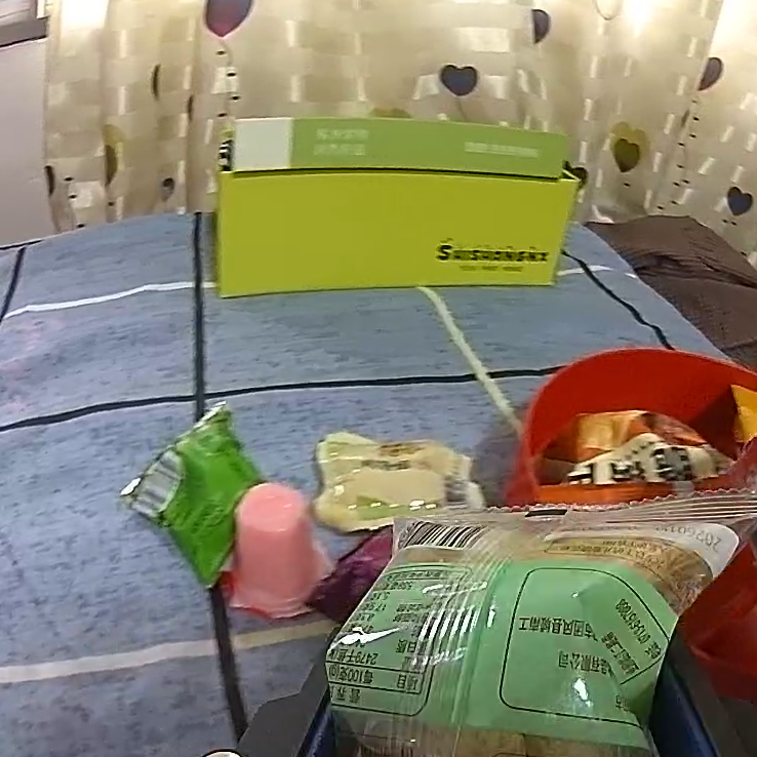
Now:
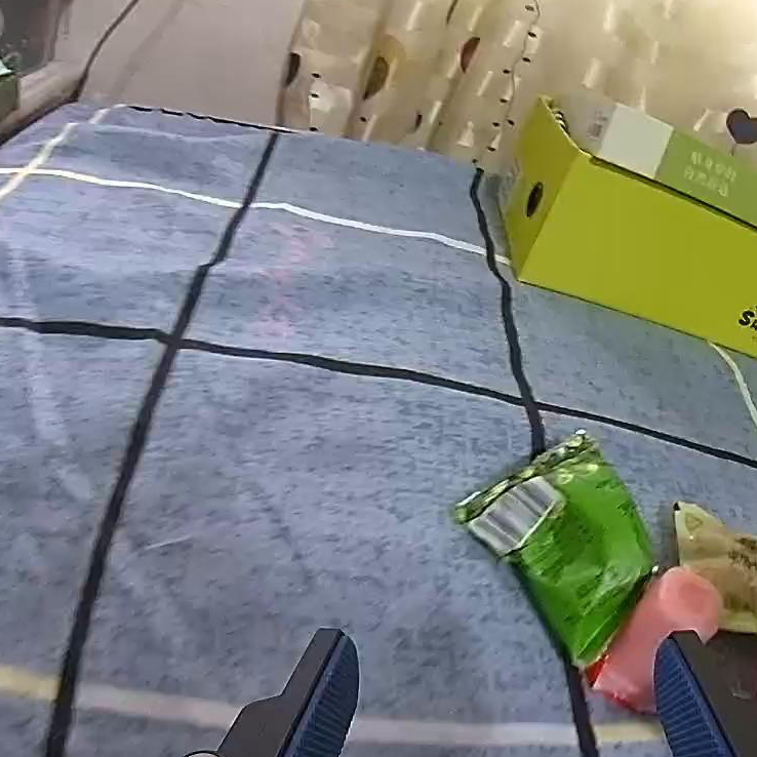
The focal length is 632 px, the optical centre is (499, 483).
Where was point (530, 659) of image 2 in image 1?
[179, 594]
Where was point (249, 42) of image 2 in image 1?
[13, 167]
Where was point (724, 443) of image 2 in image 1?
[408, 370]
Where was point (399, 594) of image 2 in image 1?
[82, 569]
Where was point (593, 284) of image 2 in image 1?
[283, 276]
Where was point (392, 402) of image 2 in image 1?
[86, 432]
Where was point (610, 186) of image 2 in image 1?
[259, 188]
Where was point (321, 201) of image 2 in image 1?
[60, 292]
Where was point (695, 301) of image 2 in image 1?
[384, 255]
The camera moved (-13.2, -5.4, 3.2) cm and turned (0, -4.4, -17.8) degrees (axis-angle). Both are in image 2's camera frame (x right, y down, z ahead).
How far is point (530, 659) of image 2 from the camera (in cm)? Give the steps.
Match in image 1: (179, 594)
Lens distortion: too large to triangulate
Estimated depth ≈ 21.0 cm
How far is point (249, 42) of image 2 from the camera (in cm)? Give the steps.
Match in image 1: (13, 167)
Lens distortion: too large to triangulate
Estimated depth ≈ 52.7 cm
